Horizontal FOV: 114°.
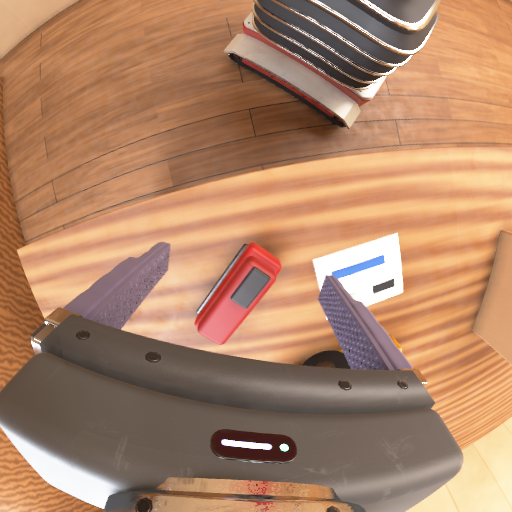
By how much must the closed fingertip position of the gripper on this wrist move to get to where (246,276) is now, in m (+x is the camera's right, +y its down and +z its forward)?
(-0.005, 0.014, 0.137)

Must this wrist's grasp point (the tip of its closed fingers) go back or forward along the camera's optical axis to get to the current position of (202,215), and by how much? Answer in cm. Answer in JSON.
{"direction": "forward", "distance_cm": 17.9}

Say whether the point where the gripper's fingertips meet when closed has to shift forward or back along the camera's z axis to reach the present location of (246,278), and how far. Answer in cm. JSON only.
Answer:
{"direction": "forward", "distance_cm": 13.7}

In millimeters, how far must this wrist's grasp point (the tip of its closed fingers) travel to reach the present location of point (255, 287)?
143

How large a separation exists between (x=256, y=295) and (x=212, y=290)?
0.315 ft

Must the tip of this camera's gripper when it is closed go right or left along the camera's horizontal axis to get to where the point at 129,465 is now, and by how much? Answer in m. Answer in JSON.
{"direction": "left", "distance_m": 0.017}

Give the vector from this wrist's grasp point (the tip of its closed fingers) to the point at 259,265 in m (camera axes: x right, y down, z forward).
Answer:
(0.012, -0.001, 0.142)

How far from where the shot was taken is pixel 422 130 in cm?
100.7

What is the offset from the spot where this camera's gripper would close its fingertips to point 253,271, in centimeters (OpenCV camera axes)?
(0.4, 0.7, 13.3)

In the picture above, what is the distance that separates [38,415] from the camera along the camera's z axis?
3.4 cm

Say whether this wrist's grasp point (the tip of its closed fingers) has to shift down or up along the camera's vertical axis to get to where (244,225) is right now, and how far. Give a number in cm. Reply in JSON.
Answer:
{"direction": "up", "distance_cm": 6.0}

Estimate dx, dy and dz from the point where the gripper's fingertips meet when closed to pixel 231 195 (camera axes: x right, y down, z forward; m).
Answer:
(-0.029, -0.104, 0.170)

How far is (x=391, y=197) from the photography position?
380mm

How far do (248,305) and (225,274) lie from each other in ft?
0.245

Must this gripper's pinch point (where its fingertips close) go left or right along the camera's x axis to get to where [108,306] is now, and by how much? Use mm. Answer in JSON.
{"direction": "left", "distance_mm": 60}

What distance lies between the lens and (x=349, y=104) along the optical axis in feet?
2.788

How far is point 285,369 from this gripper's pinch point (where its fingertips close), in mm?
137

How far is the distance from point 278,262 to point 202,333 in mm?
159

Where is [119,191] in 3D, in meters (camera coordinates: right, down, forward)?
(-0.653, -0.308, 1.086)

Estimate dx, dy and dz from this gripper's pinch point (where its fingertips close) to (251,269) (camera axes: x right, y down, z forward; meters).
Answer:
(0.002, 0.004, 0.135)
